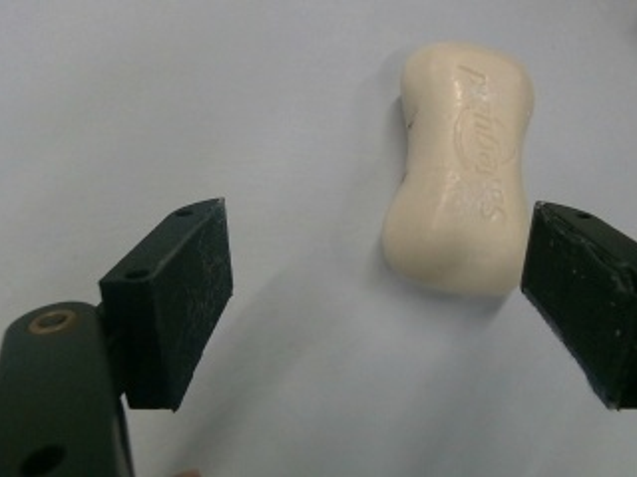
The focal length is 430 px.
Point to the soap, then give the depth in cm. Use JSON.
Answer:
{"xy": [460, 165], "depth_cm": 13.3}

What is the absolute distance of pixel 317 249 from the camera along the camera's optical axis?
0.509 ft

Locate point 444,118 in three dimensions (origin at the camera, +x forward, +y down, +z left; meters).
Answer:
(0.140, -0.040, -0.042)

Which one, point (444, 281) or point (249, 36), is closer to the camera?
point (444, 281)

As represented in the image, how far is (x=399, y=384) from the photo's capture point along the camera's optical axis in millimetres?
144

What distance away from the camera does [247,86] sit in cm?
17.0

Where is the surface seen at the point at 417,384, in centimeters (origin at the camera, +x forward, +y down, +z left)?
(14.4, 5.0, -3.4)

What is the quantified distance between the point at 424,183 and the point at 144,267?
89mm

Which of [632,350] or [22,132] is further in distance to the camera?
[22,132]

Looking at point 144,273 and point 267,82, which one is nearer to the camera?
point 144,273

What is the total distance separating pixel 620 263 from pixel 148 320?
82 millimetres

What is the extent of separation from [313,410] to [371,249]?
5.8cm

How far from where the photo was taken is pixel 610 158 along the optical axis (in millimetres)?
177

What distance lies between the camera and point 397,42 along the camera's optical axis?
182 mm

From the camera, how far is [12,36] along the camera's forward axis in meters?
0.167

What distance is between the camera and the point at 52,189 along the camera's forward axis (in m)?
0.152

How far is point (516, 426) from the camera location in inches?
5.64

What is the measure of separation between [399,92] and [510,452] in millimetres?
141
